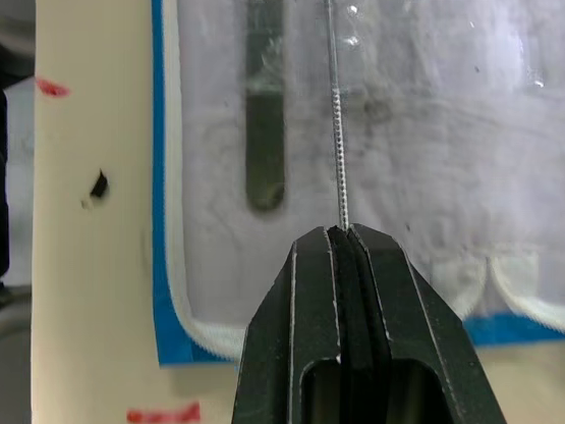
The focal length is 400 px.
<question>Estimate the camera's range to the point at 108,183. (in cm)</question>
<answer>11.9</answer>
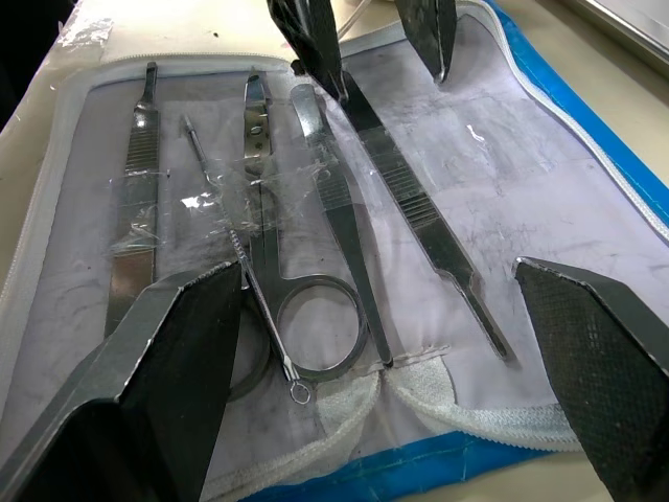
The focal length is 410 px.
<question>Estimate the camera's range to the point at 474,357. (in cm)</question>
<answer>9.3</answer>
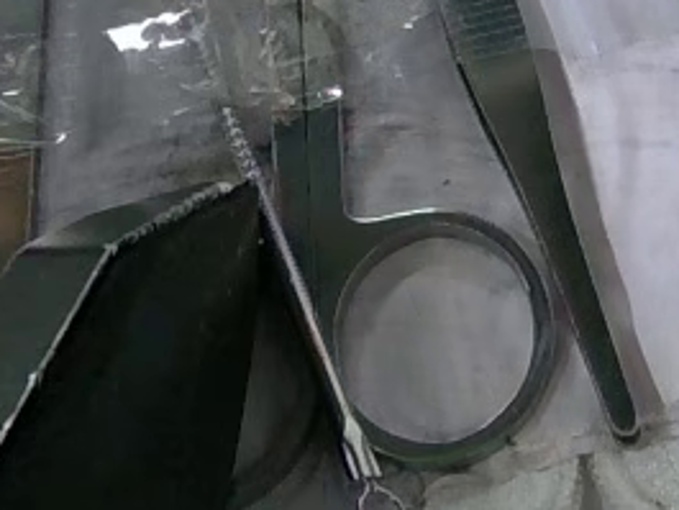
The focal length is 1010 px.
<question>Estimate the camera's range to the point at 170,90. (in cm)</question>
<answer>12.5</answer>
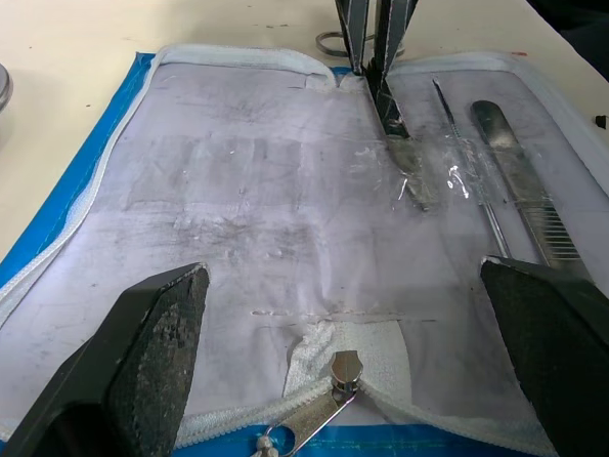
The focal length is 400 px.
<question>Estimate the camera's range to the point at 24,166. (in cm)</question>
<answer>14.9</answer>
